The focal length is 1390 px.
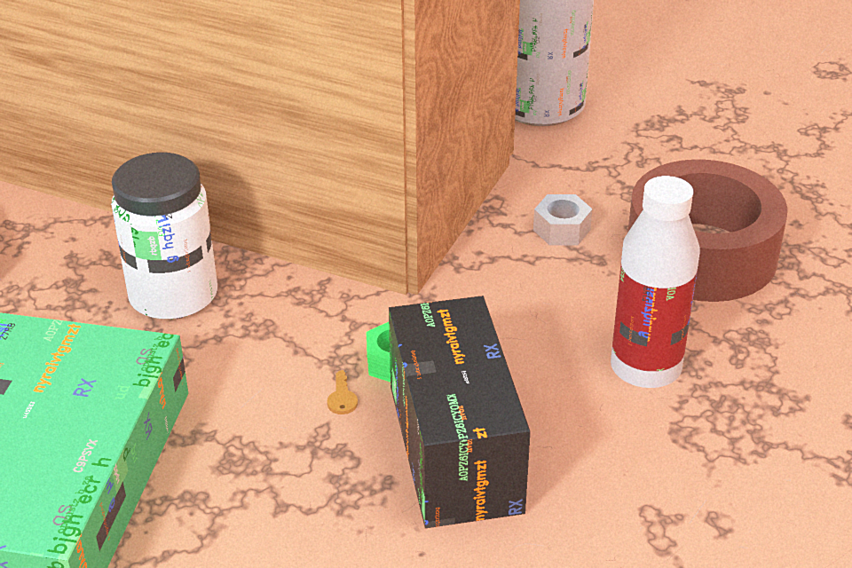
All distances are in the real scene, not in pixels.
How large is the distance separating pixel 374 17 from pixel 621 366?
0.936ft

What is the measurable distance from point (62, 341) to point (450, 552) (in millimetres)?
286

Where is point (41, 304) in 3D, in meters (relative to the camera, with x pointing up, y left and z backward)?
(-0.015, 0.279, -1.013)

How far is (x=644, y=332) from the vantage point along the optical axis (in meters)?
0.913

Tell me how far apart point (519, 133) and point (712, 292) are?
0.258m

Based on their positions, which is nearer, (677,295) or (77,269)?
(677,295)

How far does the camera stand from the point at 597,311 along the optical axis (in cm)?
100.5

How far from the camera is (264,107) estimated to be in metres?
0.970

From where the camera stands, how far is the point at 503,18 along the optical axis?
104.0 cm

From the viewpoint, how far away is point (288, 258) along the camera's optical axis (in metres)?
1.049

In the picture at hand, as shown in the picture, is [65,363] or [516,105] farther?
[516,105]

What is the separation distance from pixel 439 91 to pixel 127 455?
32.3 centimetres

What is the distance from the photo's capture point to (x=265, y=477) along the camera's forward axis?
0.879 meters

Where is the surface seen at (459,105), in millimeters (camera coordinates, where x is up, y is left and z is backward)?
(128, -24, -998)

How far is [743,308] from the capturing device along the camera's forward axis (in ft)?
3.302

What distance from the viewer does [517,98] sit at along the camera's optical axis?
1180mm

